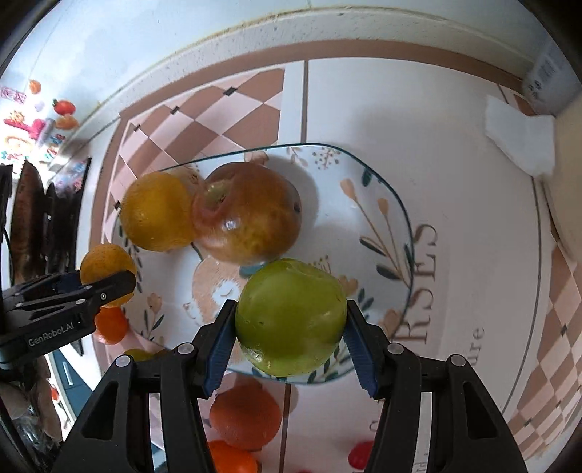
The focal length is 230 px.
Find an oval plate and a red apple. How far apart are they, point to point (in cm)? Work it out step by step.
Oval plate: pixel (356, 234), depth ≈ 14.0 cm
Red apple: pixel (245, 207), depth ≈ 10.6 cm
Difference in the image plane ≈ 6.5 cm
Depth difference = 14.0 − 10.6 = 3.4 cm
Distance = √(difference in the image plane² + depth difference²) = √(6.5² + 3.4²) = 7.3 cm
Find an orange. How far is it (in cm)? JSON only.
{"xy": [104, 260], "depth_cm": 13.8}
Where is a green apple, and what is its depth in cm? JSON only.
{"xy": [291, 309], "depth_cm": 9.0}
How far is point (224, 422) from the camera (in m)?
0.115
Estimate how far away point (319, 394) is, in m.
0.148
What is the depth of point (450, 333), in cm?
12.5
